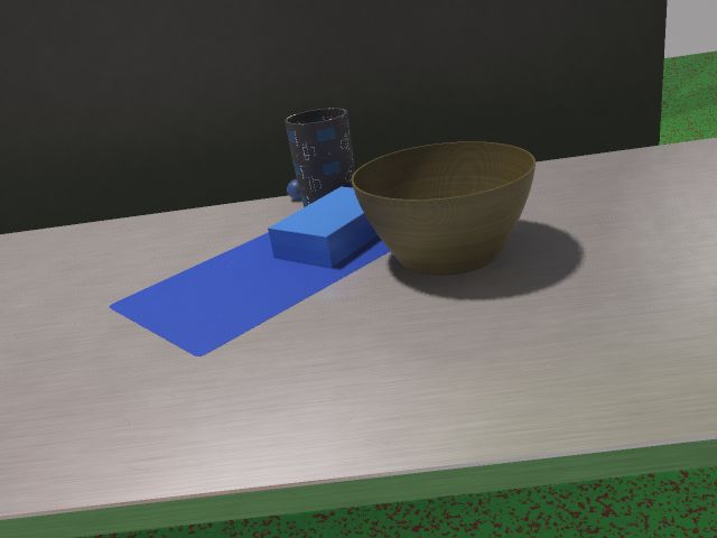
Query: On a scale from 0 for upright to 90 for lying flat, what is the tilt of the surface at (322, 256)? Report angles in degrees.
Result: 0
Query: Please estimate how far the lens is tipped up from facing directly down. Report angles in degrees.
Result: 65
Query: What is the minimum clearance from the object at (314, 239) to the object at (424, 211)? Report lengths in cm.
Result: 2.9
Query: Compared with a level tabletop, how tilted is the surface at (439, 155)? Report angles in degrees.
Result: 79
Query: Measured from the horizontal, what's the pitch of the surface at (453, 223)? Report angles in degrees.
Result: 72
